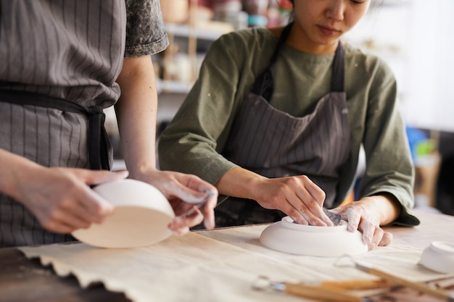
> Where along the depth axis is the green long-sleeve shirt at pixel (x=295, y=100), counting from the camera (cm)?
Roughly 172.7 centimeters.
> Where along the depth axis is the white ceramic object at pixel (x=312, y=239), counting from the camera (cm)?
Roughly 129.1 centimeters.
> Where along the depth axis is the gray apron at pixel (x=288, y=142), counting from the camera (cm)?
Roughly 168.3 centimeters.
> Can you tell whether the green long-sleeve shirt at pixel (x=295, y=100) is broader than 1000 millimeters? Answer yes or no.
no
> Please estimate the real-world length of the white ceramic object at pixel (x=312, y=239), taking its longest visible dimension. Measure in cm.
I'd say 17.0 centimeters.
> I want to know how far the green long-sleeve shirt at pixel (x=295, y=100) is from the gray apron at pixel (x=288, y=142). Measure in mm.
It comes to 102 millimeters.
